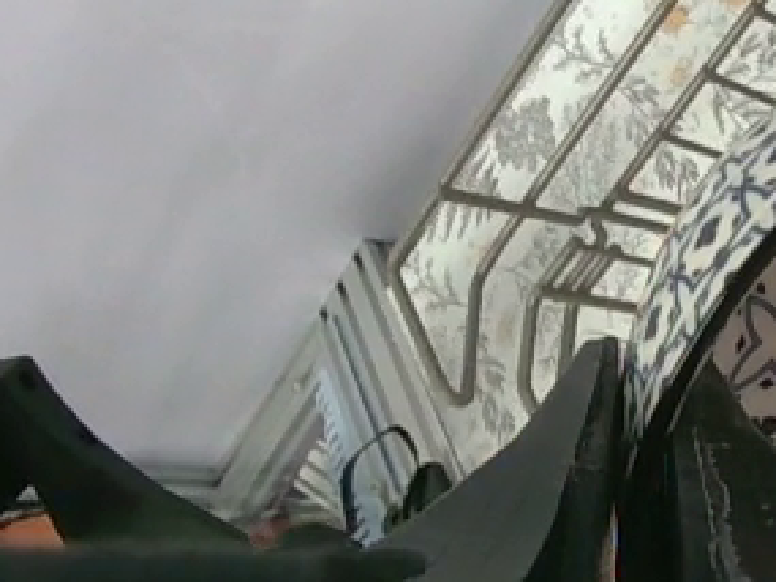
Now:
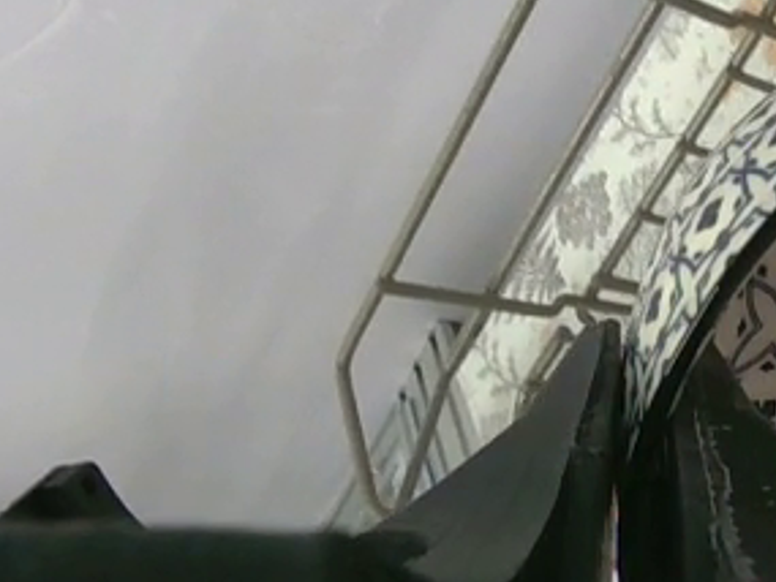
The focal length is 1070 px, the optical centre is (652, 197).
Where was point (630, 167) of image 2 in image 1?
[574, 94]
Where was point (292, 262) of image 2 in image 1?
[223, 178]
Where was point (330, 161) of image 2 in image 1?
[270, 78]
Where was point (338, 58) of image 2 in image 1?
out of view
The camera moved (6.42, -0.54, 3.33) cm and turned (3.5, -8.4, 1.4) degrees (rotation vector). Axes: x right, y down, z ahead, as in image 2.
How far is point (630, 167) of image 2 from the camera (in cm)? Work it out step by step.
Same point in image 1: (574, 94)
Lens distortion: small
Without the rotation = (574, 94) rotated by (-3.5, 8.4, -1.4) degrees = (729, 160)
Disparity in x = 729 − 630 = 99 px
Pixels from centre = 729 − 652 = 77 px
Depth = (focal length × move right − pixels from centre × move ahead) / disparity = (1070 × 6.42 − 77 × 3.33) / 99 = (6869.4 − 256.41) / 99 = 6612.99 / 99 = 66.8 cm
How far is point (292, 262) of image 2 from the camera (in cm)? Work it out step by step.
Same point in image 1: (223, 178)
Lens distortion: small
Without the rotation = (223, 178) rotated by (-3.5, 8.4, -1.4) degrees = (396, 251)
Disparity in x = 396 − 292 = 104 px
Pixels from centre = 396 − 652 = -256 px
Depth = (focal length × move right − pixels from centre × move ahead) / disparity = (1070 × 6.42 − (-256) × 3.33) / 104 = (6869.4 − (-852.48)) / 104 = 7721.88 / 104 = 74.2 cm
